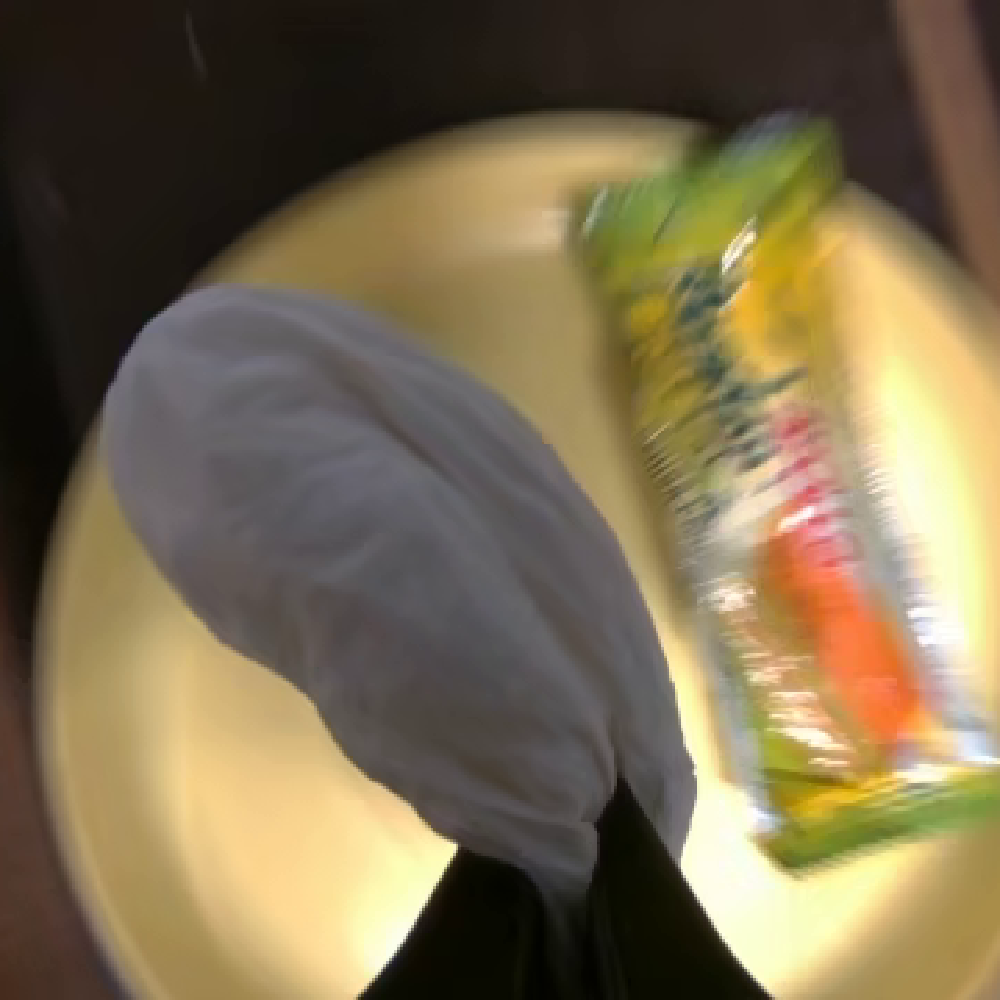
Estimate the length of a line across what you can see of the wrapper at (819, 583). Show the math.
Actual size ≈ 13.0 cm
Opposite edges: (696, 156), (893, 837)
Size in pixels = √((893 - 696)² + (837 - 156)²) = 709 px
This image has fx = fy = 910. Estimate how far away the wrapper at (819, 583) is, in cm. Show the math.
Depth = focal length × actual size / size in pixels = 910 × 13.0 / 709 = 16.7 cm
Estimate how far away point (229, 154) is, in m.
0.166
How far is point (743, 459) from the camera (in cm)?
16.3
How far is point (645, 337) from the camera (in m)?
0.161
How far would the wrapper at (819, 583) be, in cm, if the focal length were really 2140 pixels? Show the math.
Depth = focal length × actual size / size in pixels = 2140 × 13.0 / 709 = 39.2 cm
